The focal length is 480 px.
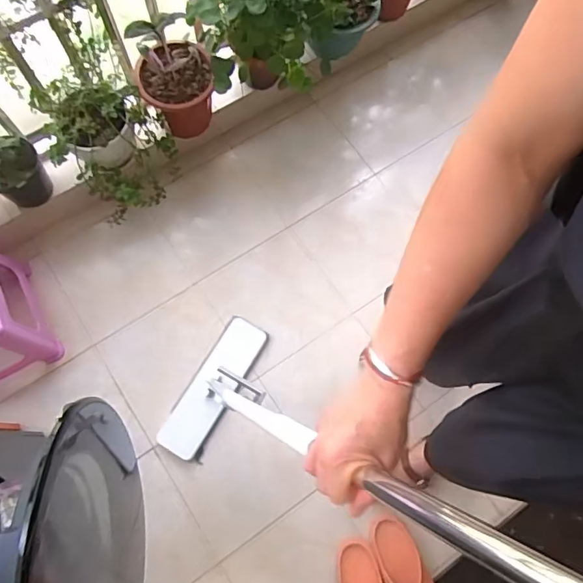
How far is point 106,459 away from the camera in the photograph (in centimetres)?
104.6

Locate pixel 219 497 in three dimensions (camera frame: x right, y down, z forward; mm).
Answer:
(-167, 478, 1123)

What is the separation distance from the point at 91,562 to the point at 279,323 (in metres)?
0.646

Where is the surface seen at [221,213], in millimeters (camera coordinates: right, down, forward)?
(-193, -216, 1333)

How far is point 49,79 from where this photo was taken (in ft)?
3.483

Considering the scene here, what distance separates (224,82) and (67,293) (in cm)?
64.3

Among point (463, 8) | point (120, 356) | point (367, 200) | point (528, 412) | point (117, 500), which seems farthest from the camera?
point (463, 8)

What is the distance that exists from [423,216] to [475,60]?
1.468m

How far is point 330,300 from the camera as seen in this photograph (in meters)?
1.266

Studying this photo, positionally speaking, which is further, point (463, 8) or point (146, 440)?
point (463, 8)

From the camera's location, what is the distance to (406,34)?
1.525m

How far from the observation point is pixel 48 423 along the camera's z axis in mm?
1151

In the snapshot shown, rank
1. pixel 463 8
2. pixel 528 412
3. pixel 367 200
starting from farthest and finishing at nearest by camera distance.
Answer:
pixel 463 8 > pixel 367 200 > pixel 528 412

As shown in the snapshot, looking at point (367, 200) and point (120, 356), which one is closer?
point (120, 356)

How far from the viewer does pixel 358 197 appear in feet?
4.436

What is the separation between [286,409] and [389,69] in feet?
3.579

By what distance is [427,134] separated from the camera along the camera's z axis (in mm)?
1466

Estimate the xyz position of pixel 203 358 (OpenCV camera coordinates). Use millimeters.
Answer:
(-220, 167, 1210)

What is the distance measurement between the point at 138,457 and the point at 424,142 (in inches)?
45.72

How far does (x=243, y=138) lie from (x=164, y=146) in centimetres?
24.8

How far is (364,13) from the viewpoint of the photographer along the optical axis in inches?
48.55

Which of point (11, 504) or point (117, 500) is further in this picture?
point (117, 500)

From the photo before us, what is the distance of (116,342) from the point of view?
3.958 ft
